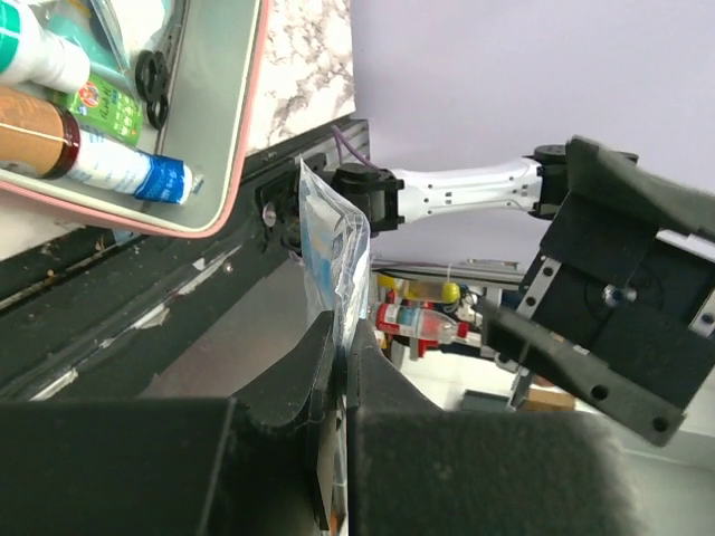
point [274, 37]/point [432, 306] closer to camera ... Point [274, 37].
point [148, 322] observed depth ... 381 millimetres.
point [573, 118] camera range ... 745 millimetres.
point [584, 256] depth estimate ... 240 millimetres.
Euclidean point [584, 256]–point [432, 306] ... 1016 millimetres.
